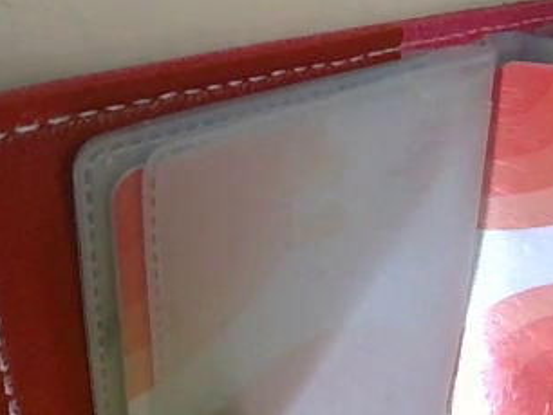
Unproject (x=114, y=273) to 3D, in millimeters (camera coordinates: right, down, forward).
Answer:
(-16, 7, 70)

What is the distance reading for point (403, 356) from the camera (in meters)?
0.114

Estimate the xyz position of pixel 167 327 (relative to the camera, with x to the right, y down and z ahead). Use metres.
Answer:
(-0.012, 0.013, 0.077)

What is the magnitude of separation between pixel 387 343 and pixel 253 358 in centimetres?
2.8

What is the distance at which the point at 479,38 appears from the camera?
0.324 ft

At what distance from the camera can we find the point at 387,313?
0.348ft

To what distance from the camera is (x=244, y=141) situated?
0.075 meters

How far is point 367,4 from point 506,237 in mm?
48

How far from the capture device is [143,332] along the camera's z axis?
0.246ft

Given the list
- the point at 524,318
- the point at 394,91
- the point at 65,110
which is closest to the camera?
the point at 65,110

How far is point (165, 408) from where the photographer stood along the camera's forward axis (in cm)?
8.2

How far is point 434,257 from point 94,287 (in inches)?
2.26

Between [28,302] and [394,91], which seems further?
[394,91]

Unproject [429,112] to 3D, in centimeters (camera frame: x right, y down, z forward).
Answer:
(2.0, -1.2, 9.5)

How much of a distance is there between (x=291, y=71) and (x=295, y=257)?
23 mm

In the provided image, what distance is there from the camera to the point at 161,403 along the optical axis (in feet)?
0.265

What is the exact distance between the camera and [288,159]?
3.15 inches

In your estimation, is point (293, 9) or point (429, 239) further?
point (429, 239)

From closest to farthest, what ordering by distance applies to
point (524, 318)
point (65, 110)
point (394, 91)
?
1. point (65, 110)
2. point (394, 91)
3. point (524, 318)

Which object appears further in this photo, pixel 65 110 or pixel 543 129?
pixel 543 129

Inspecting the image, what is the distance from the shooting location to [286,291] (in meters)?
0.088
